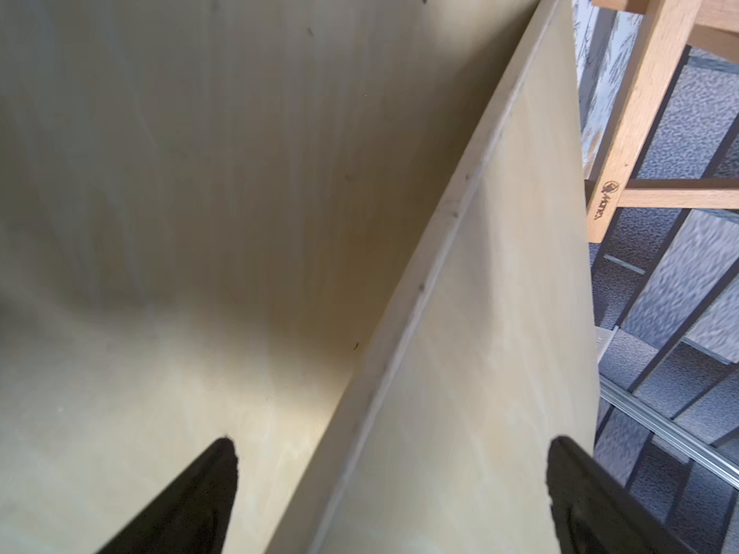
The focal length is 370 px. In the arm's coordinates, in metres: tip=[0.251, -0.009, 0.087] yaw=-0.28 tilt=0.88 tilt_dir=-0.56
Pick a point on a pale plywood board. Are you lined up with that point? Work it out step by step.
Pale plywood board: at (172, 117)
Going straight down, the gripper lands at: (260, 328)
Offset right in the picture ≈ -0.005 m
Offset up in the picture ≈ 0.070 m
Picture right, in the arm's axes = (cos(yaw), sin(yaw)) = (cos(-0.28), sin(-0.28)) = (0.961, -0.276)
Picture up, in the arm's axes = (-sin(yaw), cos(yaw)) = (0.276, 0.961)
Move = offset right × picture right + offset up × picture up = -0.005 × (0.961, -0.276) + 0.070 × (0.276, 0.961) = (0.015, 0.069) m
Goal = tip + move = (0.251, -0.009) + (0.015, 0.069) = (0.266, 0.060) m
Length of the move = √(0.015² + 0.069²) = 0.071 m
Lined up (within 0.02 m)? 0.071 ≥ 0.02, so no
